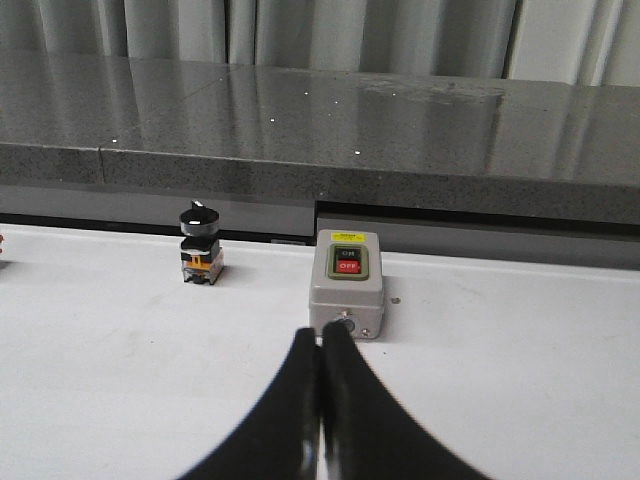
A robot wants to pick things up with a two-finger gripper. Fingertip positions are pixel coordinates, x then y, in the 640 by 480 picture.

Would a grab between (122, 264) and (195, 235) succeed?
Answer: No

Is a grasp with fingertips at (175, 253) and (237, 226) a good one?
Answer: Yes

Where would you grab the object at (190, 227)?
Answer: [[168, 239], [231, 235]]

